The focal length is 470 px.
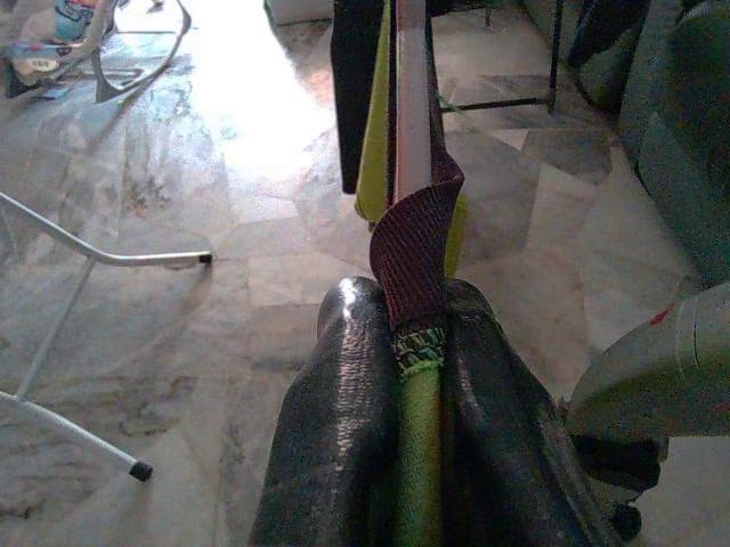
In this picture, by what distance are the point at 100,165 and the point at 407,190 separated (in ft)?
5.093

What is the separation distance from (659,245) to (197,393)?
3.532 feet

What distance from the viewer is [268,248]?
3.709 feet

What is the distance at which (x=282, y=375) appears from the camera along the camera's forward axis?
3.025 ft

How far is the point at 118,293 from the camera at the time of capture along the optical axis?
107.0 centimetres

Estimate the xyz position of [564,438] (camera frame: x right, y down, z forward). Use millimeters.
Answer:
(26, 22, 61)

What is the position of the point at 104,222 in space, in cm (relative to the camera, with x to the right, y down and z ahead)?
(-70.0, -13.3, 121.7)

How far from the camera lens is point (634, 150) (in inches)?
47.92

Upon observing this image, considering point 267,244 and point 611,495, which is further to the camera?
point 267,244

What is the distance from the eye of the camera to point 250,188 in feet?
4.179

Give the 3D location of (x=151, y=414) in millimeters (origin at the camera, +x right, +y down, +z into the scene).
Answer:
(-422, 276, 891)

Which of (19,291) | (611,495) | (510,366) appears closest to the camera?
(510,366)

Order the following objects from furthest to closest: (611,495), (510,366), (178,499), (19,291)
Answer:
(19,291), (178,499), (611,495), (510,366)

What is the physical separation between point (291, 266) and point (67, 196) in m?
0.725

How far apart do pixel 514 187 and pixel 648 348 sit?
3.018 ft

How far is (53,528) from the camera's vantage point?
0.787 meters

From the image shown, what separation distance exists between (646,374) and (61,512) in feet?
3.078

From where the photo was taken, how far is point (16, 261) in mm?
1150

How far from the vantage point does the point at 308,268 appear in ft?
3.569

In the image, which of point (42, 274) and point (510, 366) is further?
point (42, 274)

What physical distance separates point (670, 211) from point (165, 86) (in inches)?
64.36

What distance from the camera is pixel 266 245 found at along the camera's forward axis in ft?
3.728
